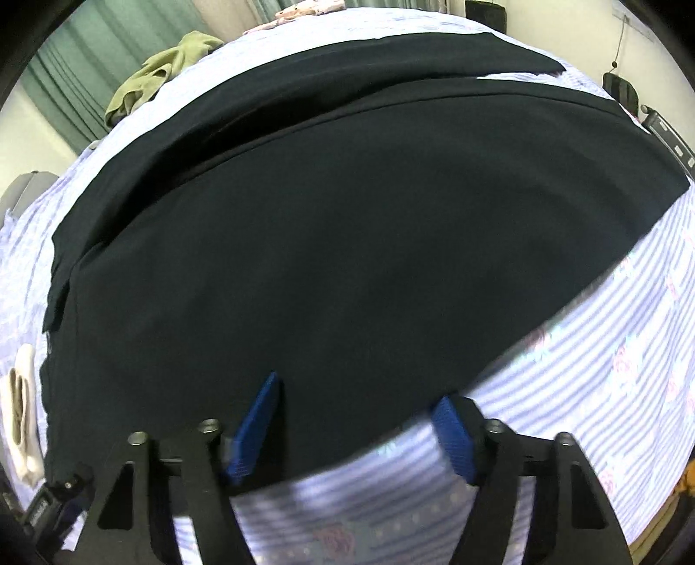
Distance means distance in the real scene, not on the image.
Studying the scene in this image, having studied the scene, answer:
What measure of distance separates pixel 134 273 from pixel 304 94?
0.189 metres

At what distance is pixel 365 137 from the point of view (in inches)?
5.77

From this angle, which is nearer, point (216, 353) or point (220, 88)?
point (216, 353)

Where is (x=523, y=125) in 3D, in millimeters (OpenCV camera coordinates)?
(131, -131, 139)

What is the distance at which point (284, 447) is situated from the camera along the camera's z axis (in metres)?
0.096

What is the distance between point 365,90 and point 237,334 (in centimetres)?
21.1

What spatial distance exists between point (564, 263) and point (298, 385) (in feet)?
0.445

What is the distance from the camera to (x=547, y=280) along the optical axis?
0.323 feet

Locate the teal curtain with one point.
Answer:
[74,74]

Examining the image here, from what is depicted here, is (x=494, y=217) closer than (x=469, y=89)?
Yes

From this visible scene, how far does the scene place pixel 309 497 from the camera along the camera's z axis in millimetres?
88

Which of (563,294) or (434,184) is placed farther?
(434,184)

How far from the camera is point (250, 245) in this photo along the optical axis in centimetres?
13.0

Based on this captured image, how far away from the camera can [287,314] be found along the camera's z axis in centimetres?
11.4

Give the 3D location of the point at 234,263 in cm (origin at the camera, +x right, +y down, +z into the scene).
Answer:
(-6.0, -1.8, 12.8)

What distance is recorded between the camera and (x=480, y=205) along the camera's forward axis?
4.58 inches

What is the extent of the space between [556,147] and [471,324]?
158 millimetres

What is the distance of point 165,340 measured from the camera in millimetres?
119
